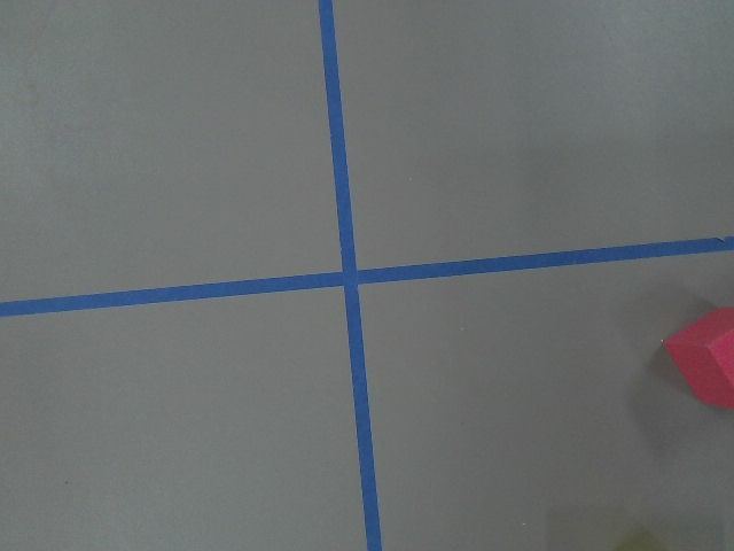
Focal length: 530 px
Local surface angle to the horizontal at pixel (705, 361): 88 deg
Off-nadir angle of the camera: 3 deg
